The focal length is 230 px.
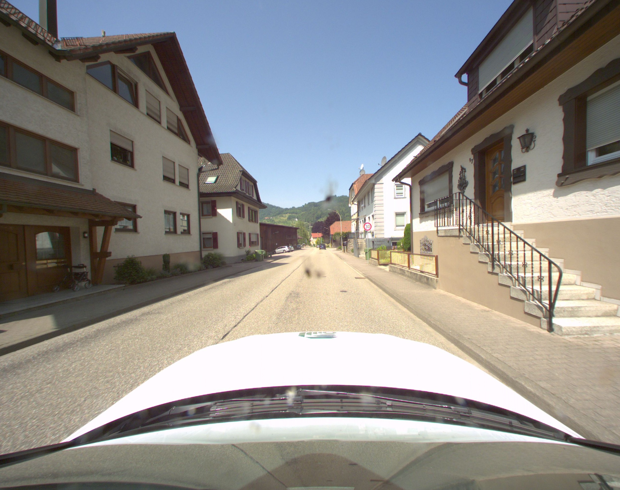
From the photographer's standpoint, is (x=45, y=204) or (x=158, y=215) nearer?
(x=45, y=204)

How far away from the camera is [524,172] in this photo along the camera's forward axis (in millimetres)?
5045

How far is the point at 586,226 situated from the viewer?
153 inches

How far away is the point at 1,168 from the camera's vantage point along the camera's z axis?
5.90 metres

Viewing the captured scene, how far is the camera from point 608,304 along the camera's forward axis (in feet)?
11.7

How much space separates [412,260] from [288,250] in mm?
44019

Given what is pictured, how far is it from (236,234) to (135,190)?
1218 centimetres

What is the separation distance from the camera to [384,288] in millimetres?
7564

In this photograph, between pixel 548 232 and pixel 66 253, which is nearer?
pixel 548 232

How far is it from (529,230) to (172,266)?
48.2 feet

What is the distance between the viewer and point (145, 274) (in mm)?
9358

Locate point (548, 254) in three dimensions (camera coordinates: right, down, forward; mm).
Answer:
(4603, 211, 4560)

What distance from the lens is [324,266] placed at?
15.8 m

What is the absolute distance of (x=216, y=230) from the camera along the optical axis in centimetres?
2162

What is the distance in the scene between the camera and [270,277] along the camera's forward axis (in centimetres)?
1083

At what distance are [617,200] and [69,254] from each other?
44.2ft

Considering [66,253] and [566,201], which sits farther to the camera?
[66,253]

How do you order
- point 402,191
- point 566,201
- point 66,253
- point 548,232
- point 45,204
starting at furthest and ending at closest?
point 402,191 → point 66,253 → point 45,204 → point 548,232 → point 566,201

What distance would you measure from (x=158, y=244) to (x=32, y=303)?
242 inches

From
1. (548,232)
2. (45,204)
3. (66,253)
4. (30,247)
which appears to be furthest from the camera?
(66,253)

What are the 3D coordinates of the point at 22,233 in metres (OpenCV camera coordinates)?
(-8.23, -0.27, 6.54)

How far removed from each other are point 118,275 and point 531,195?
1291 centimetres

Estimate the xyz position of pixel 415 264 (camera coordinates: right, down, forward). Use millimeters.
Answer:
(3713, 749, 8528)
